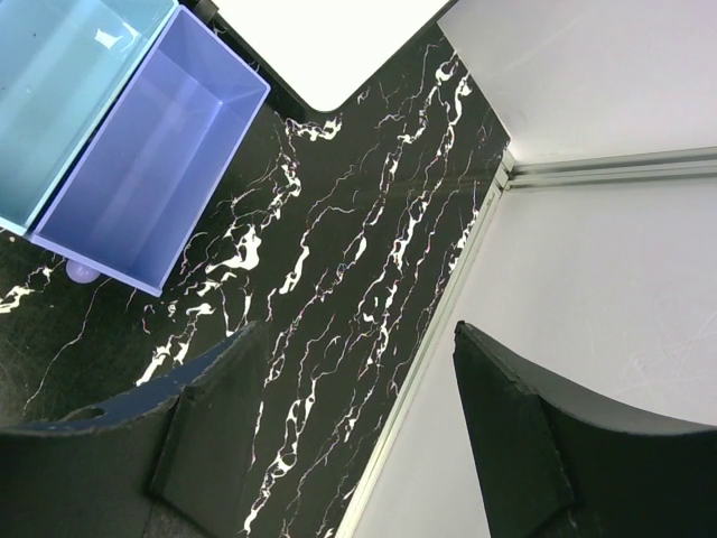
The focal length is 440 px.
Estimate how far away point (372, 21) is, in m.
0.356
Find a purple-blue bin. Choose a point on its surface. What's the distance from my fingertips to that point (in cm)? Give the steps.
Where the fingertips would meet: pixel (357, 331), depth: about 14.9 cm
Purple-blue bin: pixel (126, 210), depth: about 32.1 cm
Forward = object depth - fingertip depth = 32.1 - 14.9 = 17.2 cm
Right of the fingertips: about -17.3 cm
Down from the fingertips: about -6.6 cm
Straight-line distance = sqrt(forward^2 + right^2 + down^2) = sqrt(17.2^2 + (-17.3)^2 + (-6.6)^2) = 25.3 cm
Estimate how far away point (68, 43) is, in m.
0.291
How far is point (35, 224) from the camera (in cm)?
24.4
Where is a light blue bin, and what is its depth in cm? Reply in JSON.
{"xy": [71, 53], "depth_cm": 29.2}
